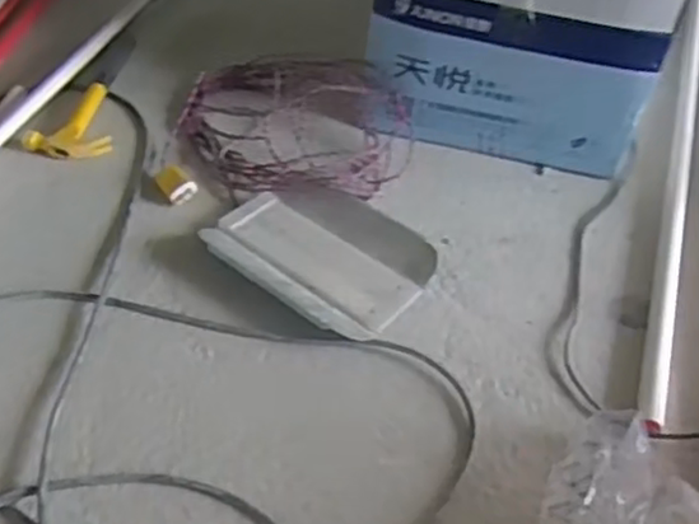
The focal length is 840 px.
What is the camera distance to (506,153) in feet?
3.779

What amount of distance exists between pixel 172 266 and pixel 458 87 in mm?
447

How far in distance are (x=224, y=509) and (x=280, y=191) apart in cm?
40.9

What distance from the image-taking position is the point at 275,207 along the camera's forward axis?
988 millimetres

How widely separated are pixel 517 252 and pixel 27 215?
59.1 centimetres

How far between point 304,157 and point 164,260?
0.765 ft

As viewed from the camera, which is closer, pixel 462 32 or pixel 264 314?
pixel 264 314

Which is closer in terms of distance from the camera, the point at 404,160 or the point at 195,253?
the point at 195,253

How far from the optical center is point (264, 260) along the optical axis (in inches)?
36.58

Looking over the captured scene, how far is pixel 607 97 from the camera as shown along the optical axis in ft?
3.554

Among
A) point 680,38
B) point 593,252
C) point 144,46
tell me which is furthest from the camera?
point 680,38

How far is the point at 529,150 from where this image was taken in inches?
44.95

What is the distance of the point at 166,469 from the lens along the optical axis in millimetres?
748

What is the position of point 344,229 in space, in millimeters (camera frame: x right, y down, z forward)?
(-6, -38, 980)

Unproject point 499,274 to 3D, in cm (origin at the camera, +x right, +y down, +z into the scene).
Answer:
(17.8, 1.4, 99.6)

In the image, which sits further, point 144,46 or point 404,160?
point 144,46

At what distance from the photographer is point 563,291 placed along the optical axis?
983mm

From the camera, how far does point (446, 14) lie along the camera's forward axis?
1.040 meters

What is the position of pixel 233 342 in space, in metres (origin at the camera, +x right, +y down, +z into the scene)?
(-0.121, 0.084, 0.867)

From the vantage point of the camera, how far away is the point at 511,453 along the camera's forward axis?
0.803m

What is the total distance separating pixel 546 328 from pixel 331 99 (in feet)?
1.367

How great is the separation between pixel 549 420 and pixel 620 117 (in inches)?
18.15

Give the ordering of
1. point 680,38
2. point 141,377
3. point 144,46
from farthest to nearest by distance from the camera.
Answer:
1. point 680,38
2. point 144,46
3. point 141,377
